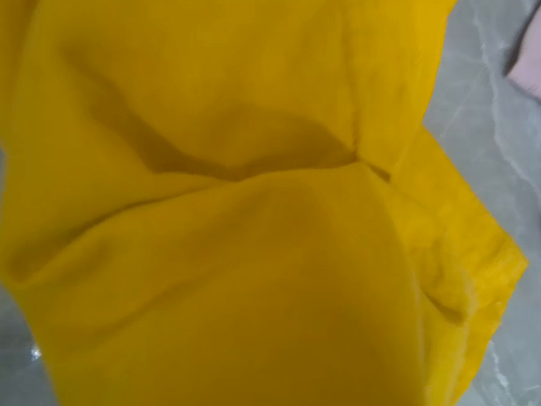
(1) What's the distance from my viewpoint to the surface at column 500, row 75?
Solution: 16.0 cm.
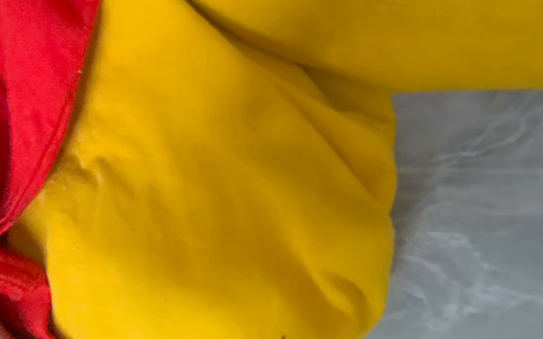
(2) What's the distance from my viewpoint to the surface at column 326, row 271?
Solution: 13.5 cm.
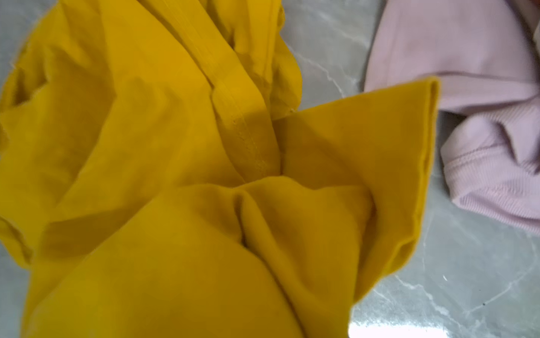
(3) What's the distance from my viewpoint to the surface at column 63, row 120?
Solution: 18.0 cm.
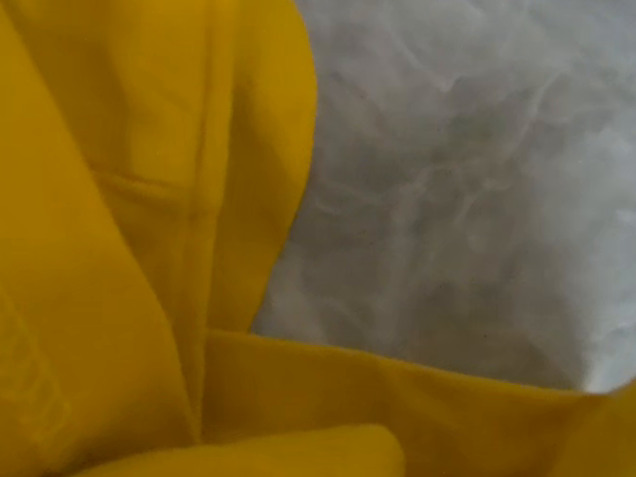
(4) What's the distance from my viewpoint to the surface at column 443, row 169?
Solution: 12.4 cm.
